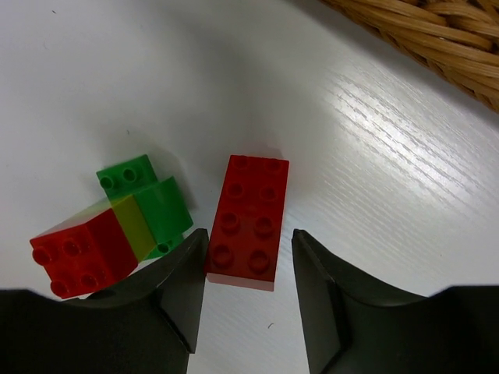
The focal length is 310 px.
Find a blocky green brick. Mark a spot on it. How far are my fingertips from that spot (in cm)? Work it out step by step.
Where the fingertips would meet: pixel (249, 235), depth ≈ 14.9 cm
Blocky green brick: pixel (120, 179), depth ≈ 17.9 cm
Ahead = object depth - fingertip depth = 17.9 - 14.9 = 3.0 cm
Right of the fingertips ≈ -7.6 cm
Down from the fingertips ≈ -2.8 cm
Distance = √(ahead² + right² + down²) = √(3.0² + (-7.6)² + (-2.8)²) = 8.6 cm
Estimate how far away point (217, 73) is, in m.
0.16
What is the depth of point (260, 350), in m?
0.22
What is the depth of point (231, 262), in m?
0.13
